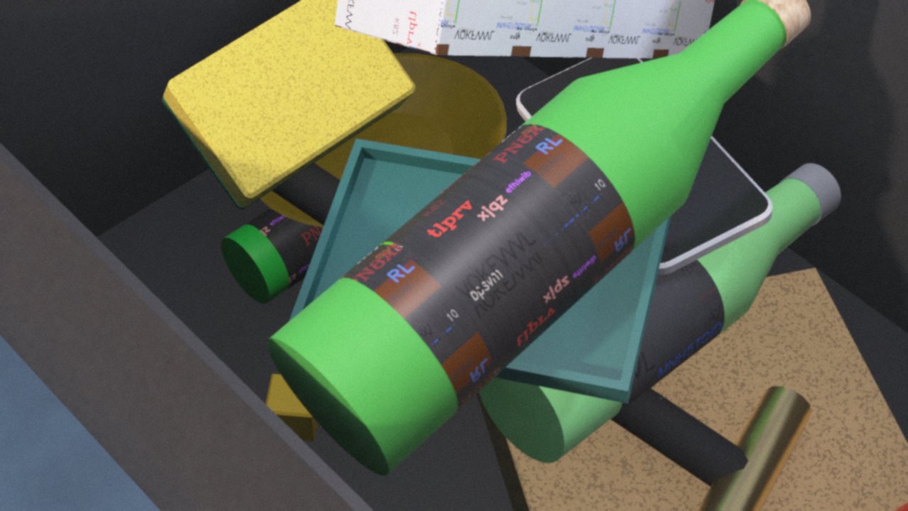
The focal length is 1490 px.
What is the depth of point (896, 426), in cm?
78.8
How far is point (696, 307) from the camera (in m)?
0.731
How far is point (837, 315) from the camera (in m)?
0.836
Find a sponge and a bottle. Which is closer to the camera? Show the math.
Sponge: pixel (284, 98), depth ≈ 74.8 cm
Bottle: pixel (516, 241), depth ≈ 62.3 cm
Depths: 62.3 < 74.8
Closer to the camera: bottle
